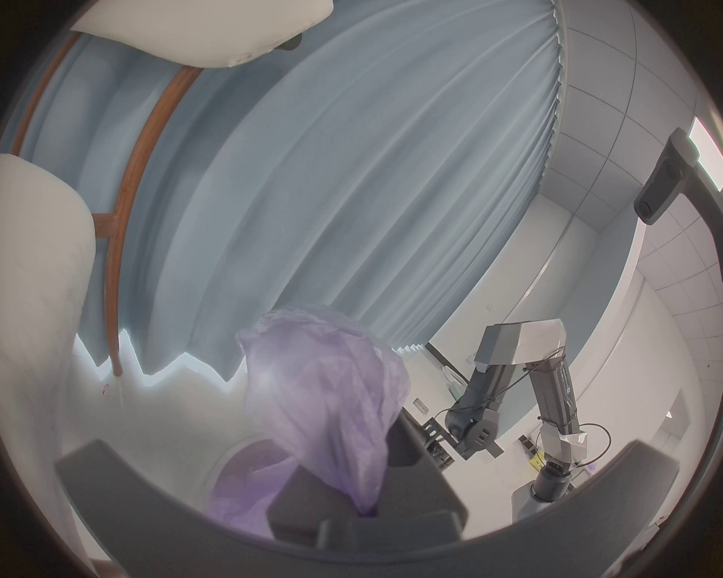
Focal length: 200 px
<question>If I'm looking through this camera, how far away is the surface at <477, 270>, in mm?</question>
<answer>The surface at <477, 270> sits 1802 mm from the camera.</answer>
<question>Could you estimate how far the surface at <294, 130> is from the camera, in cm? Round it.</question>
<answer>In camera coordinates, the surface at <294, 130> has a depth of 27 cm.</answer>
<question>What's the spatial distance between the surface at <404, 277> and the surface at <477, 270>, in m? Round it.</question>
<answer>A straight line from the surface at <404, 277> to the surface at <477, 270> would be 1.40 m long.</answer>
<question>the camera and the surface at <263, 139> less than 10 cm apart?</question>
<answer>no</answer>
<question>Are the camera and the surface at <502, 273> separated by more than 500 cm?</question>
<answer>no</answer>
